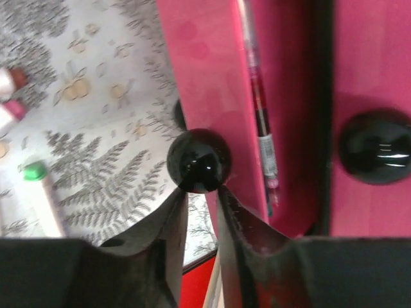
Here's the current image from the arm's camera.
The pink drawer located at (x=210, y=70) closer than 20 centimetres to the lens? Yes or no?
=> yes
The spot at pixel (x=18, y=149) closer than 7 centimetres to the lens? Yes or no?
=> no
The spot at pixel (x=128, y=237) closer than 10 centimetres to the lens? Yes or no?
=> yes
The spot at pixel (x=65, y=30) closer than 7 centimetres to the lens? Yes or no?
=> no
